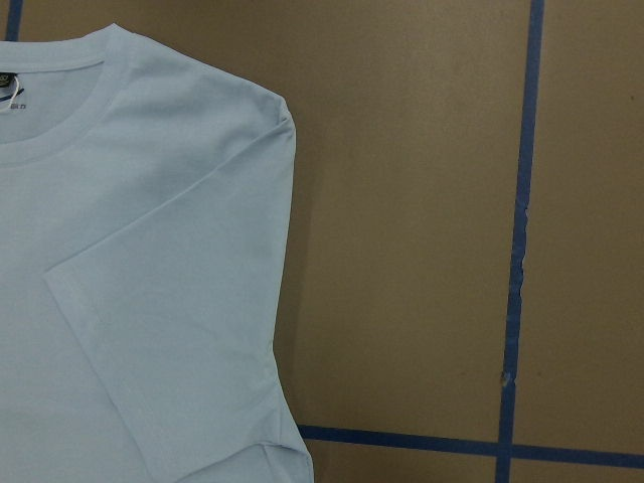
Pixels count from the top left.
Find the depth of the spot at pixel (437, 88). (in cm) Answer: 34.6 centimeters
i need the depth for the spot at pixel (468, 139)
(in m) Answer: 0.344 meters
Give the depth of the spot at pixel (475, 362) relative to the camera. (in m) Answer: 0.336 meters
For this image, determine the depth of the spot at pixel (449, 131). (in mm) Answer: 344 millimeters
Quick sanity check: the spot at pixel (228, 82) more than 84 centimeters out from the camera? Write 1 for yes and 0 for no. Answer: 0
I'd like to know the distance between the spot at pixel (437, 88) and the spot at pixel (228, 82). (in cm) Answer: 15.5 centimeters
